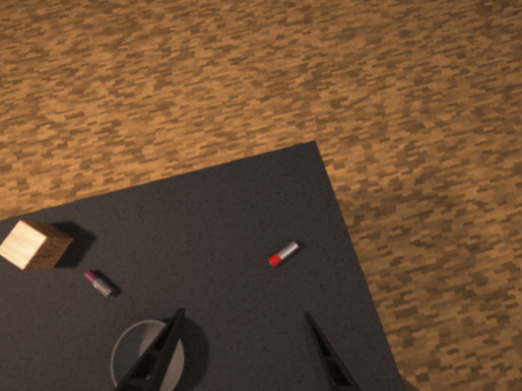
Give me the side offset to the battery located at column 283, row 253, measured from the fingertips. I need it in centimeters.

Right 5.4 centimeters.

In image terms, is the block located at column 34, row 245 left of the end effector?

Yes.

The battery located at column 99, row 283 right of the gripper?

No.

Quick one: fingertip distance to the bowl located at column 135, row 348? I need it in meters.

Approx. 0.333 meters.

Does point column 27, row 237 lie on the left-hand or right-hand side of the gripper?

Left.

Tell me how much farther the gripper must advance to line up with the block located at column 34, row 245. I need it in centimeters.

Approx. 22.4 centimeters.

